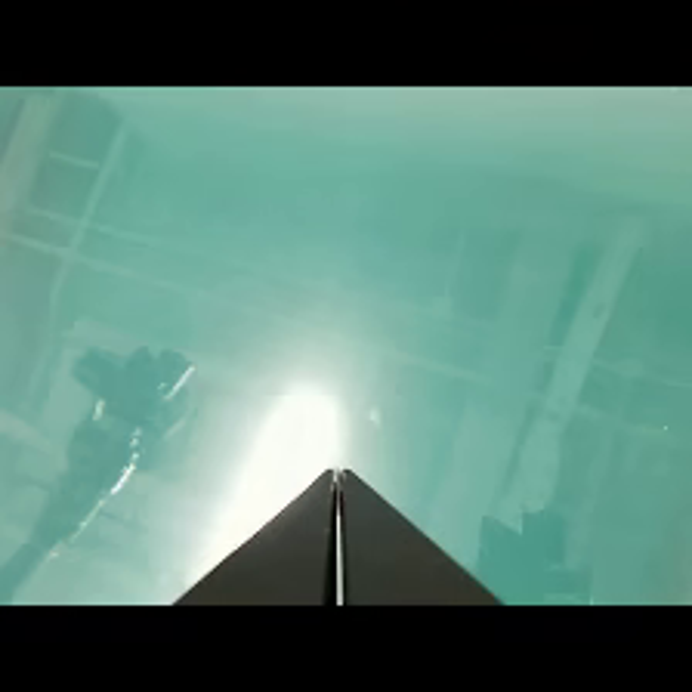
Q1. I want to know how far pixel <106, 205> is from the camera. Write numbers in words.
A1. forty-six centimetres

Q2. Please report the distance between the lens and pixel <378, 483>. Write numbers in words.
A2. thirty-eight centimetres

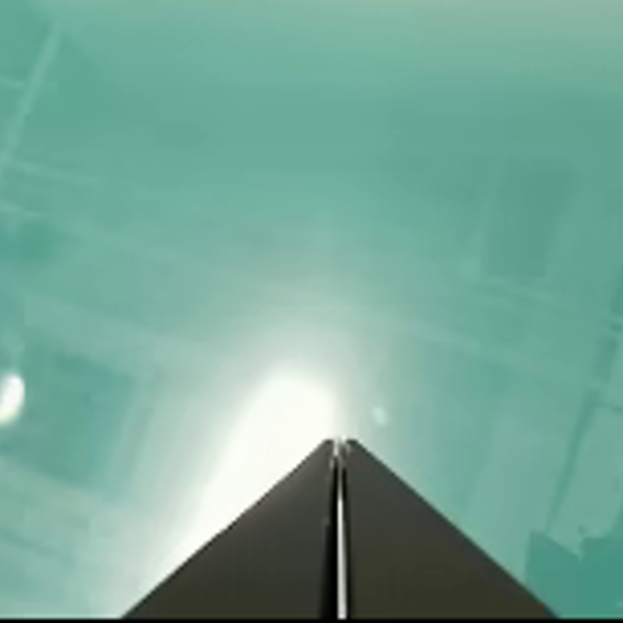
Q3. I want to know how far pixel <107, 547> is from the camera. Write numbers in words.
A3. forty centimetres

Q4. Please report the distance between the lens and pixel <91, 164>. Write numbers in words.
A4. forty-five centimetres

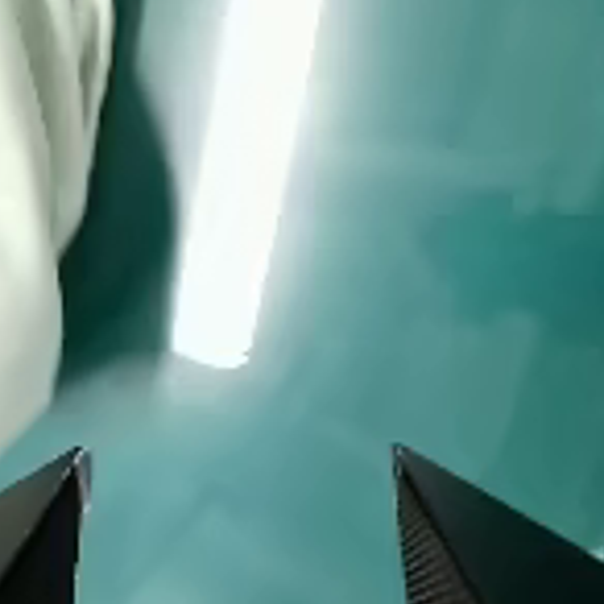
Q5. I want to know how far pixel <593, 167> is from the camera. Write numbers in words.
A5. twenty-three centimetres

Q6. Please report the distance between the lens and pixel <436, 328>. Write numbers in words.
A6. twenty-five centimetres

